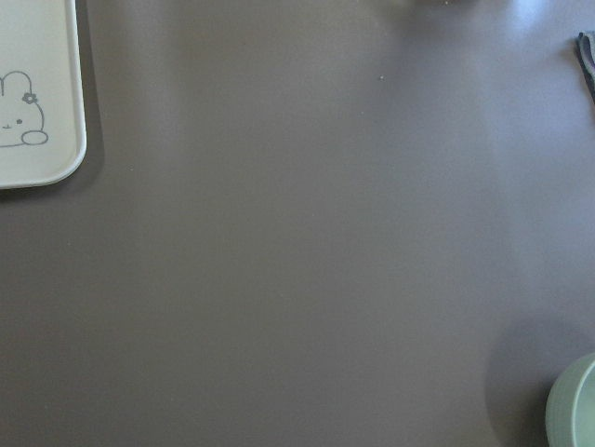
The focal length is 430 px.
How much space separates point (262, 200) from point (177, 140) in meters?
0.09

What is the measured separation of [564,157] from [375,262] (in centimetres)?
24.5

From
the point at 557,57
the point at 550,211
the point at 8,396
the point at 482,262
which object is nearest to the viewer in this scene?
the point at 8,396

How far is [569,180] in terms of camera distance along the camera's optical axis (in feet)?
1.45

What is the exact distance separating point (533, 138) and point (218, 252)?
1.114 feet

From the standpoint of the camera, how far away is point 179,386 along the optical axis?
12.42 inches

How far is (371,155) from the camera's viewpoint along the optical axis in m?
0.40

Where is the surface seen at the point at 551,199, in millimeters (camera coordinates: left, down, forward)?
(-254, -26, 431)

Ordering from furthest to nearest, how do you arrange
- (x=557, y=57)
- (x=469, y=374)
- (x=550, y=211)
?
(x=557, y=57), (x=550, y=211), (x=469, y=374)

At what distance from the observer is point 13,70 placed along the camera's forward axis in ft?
1.10

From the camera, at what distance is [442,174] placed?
0.41 m

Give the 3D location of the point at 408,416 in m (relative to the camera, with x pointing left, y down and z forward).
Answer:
(-0.089, 0.154, 0.349)

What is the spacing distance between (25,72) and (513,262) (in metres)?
0.45

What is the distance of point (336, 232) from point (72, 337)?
21.6cm

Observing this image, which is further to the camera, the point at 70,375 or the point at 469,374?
the point at 469,374

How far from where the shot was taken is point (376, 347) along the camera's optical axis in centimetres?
35.6

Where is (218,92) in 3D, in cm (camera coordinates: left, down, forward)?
(6.8, -11.5, 37.4)

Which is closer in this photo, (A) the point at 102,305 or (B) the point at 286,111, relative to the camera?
(A) the point at 102,305

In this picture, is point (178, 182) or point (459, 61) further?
point (459, 61)

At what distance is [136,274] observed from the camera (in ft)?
1.07

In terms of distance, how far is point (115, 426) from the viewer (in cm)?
30.0

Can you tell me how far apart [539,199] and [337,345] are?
254 millimetres

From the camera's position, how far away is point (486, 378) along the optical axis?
372 mm
